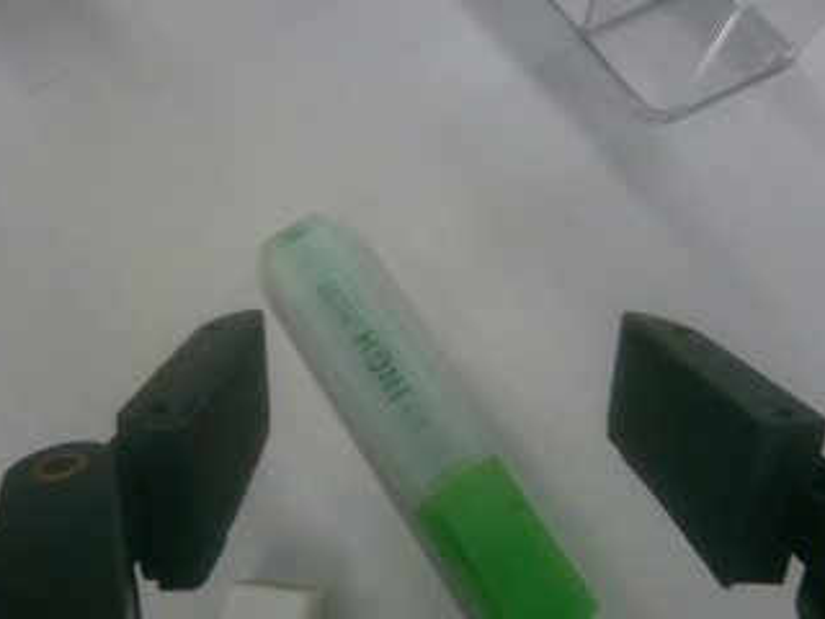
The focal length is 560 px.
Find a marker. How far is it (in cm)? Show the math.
Pixel: (403, 401)
Edge pixels: (373, 462), (469, 402)
Span in the image = √((469 - 373)² + (462 - 402)²) = 113 px
Physical span ≈ 3.0 cm
Distance = focal length × physical span / span in the image = 560 × 3.0 / 113 = 14.9 cm
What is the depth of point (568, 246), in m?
0.16
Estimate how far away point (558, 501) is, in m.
0.14
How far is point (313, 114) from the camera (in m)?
0.18
